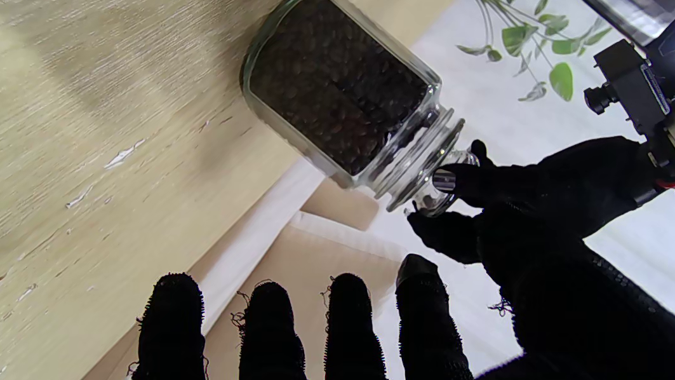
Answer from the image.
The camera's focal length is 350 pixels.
* **depth of the spot at pixel (16, 176):** 6.5 inches
* **3D distance between the spot at pixel (364, 108) and the spot at pixel (237, 341):** 17.4 inches
* **distance between the spot at pixel (413, 74) and the spot at pixel (251, 18):** 4.4 inches
* **point-to-point distance the spot at pixel (16, 176)–the spot at pixel (117, 140):** 2.0 inches
* **more remote of the spot at pixel (364, 108) and the spot at pixel (237, 341):** the spot at pixel (237, 341)
* **lens-to-spot at pixel (117, 140) distance:** 8.0 inches
* **the spot at pixel (333, 189) camera depth:** 25.2 inches
* **the spot at pixel (413, 74) range from camera:** 9.4 inches
